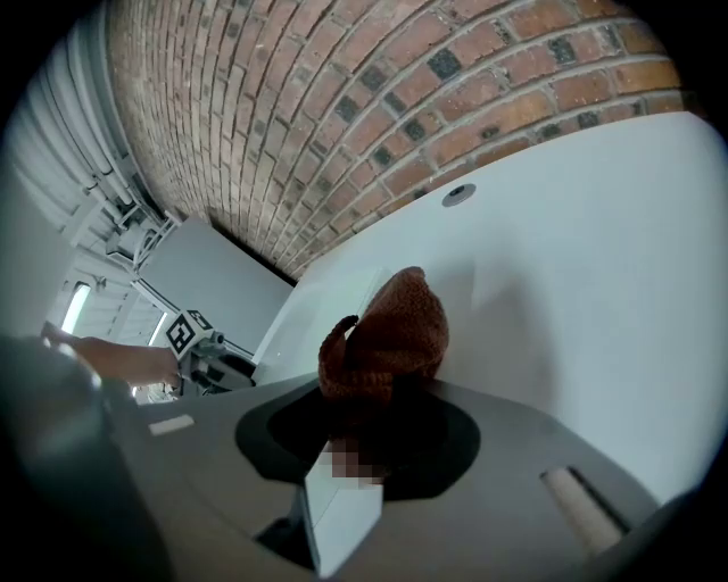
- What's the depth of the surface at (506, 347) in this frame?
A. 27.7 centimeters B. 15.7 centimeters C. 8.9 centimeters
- C.
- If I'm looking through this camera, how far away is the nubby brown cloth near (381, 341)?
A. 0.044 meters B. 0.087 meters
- B.
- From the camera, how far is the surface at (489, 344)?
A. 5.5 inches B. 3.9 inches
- B.
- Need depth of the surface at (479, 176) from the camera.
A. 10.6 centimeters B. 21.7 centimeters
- B.
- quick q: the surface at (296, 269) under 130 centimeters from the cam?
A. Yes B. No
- A.
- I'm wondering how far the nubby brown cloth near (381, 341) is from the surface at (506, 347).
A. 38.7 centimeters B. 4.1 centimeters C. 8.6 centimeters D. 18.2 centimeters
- C.
